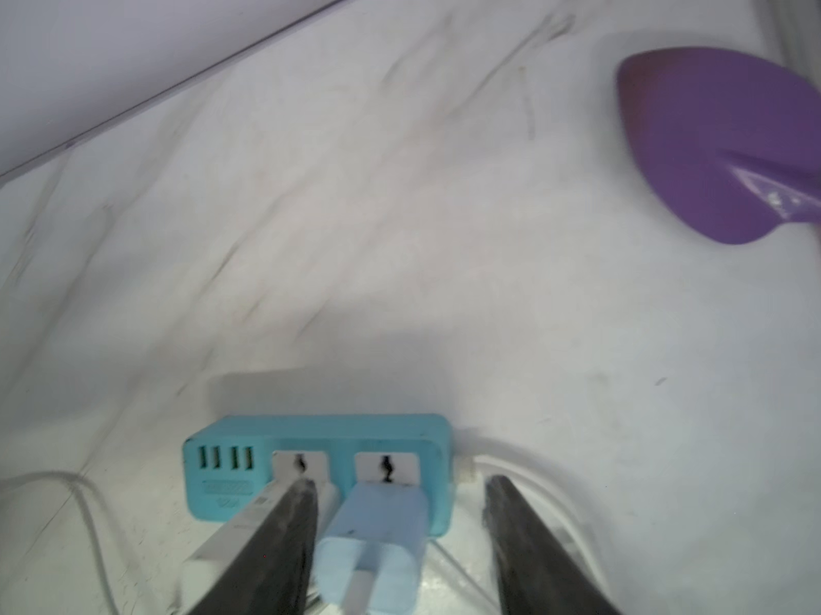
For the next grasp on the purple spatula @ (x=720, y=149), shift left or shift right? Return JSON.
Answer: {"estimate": "right"}
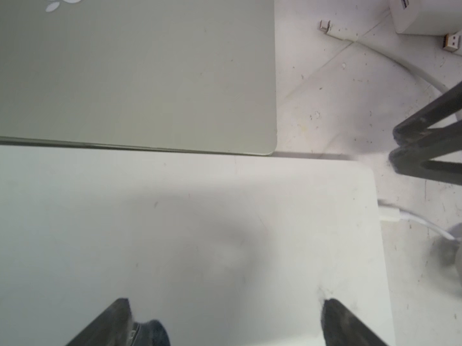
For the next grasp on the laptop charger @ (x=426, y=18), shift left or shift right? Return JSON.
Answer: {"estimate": "right"}
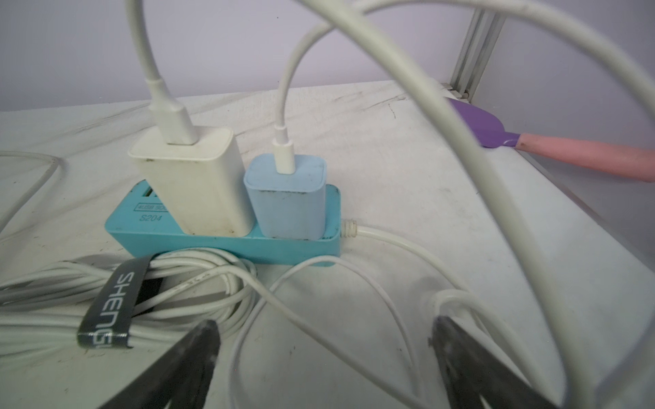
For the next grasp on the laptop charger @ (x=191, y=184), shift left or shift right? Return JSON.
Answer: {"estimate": "left"}
